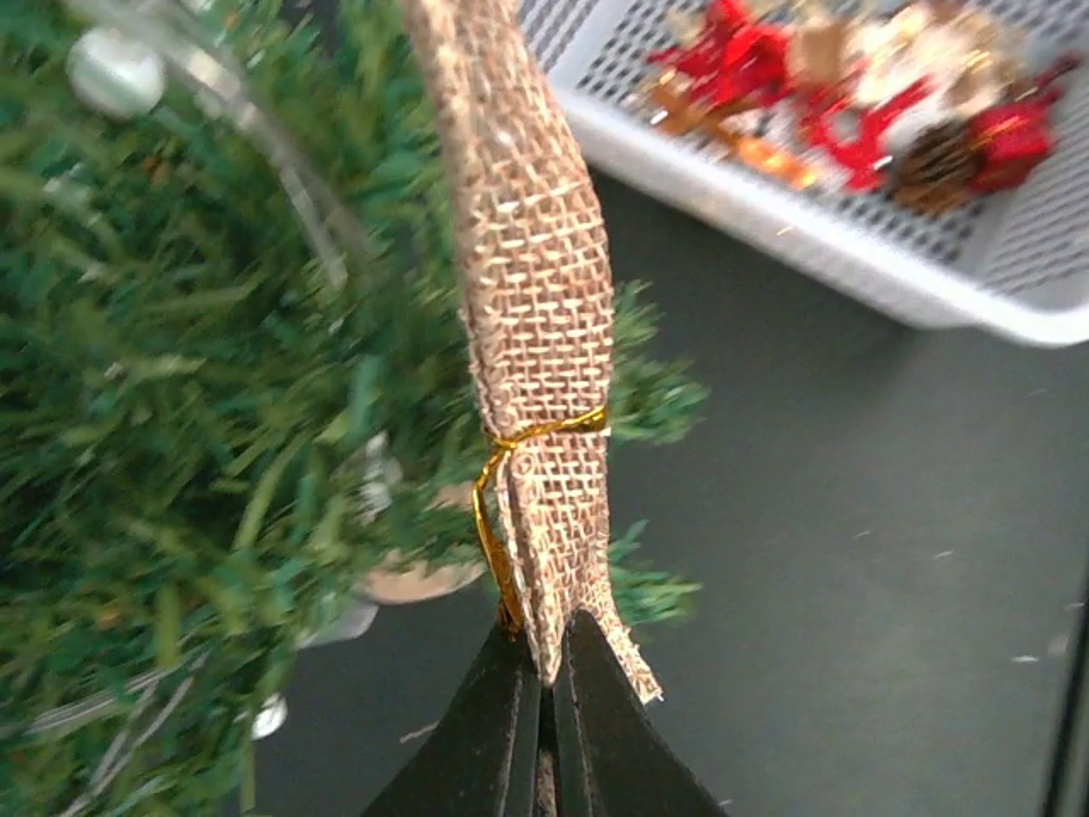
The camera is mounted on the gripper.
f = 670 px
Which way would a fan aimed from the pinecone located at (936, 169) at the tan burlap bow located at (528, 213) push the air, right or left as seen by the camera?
left
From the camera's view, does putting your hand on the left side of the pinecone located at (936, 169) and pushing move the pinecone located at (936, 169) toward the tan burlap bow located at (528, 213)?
no
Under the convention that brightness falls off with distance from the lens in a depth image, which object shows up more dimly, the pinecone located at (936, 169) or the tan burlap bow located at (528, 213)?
the pinecone
